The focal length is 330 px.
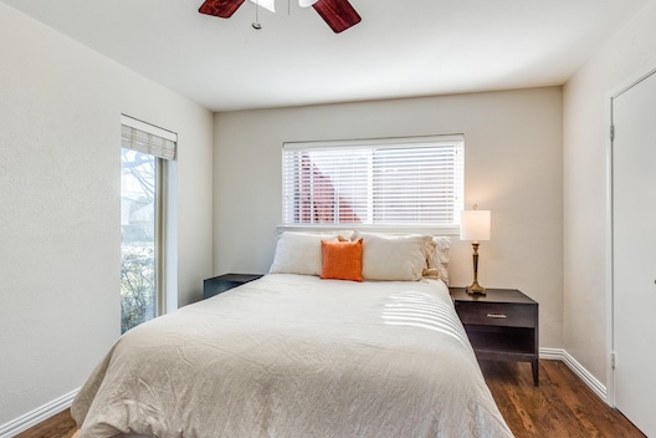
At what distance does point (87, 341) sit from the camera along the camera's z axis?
2.46 meters

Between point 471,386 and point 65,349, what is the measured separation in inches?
100

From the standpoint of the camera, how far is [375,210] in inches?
133

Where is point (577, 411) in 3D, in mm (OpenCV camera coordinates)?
(1606, 1236, 2019)

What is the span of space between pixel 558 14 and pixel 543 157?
53.0 inches

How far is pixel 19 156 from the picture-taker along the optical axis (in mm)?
2077

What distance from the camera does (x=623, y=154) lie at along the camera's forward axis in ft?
6.48

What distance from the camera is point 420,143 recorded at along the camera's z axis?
322 cm

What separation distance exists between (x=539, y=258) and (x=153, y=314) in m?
3.67

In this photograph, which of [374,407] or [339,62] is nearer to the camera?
[374,407]

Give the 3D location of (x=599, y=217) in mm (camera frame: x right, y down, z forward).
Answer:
(1947, -13, 2243)

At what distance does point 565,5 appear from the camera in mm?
1803

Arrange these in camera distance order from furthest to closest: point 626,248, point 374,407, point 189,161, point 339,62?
point 189,161, point 339,62, point 626,248, point 374,407

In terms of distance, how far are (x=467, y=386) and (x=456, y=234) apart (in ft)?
7.12

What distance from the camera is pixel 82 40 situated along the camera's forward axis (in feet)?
7.77

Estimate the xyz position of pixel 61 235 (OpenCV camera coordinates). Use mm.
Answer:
(-1736, 111, 2304)

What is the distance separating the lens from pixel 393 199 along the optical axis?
3.33 m

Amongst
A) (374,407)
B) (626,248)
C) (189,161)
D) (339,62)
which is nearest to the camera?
(374,407)

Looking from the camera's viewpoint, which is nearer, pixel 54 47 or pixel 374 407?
pixel 374 407

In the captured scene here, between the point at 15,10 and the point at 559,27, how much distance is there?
3260mm

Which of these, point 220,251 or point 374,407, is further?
point 220,251

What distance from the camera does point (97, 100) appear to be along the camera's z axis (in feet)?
8.36

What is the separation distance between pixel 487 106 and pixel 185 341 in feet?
10.1
